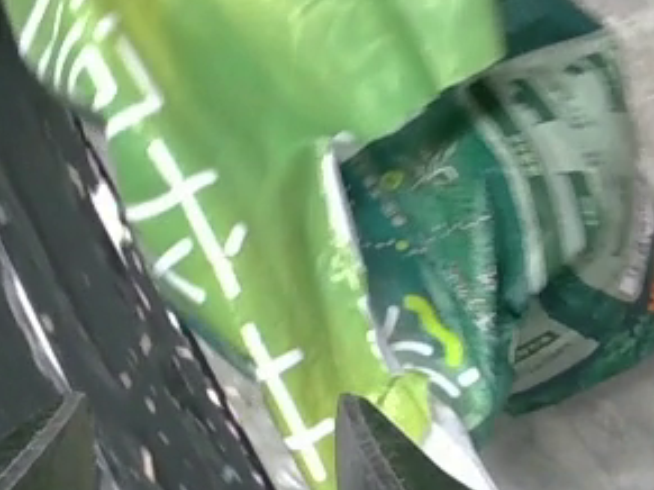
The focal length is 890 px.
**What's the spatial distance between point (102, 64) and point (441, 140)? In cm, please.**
about 9.5 centimeters

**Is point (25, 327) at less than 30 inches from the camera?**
yep

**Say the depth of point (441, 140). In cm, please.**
about 25.3 centimeters

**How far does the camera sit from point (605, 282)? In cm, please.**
about 25.4 centimeters

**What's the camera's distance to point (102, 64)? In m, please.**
about 0.217 meters

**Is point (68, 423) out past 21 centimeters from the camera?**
nope

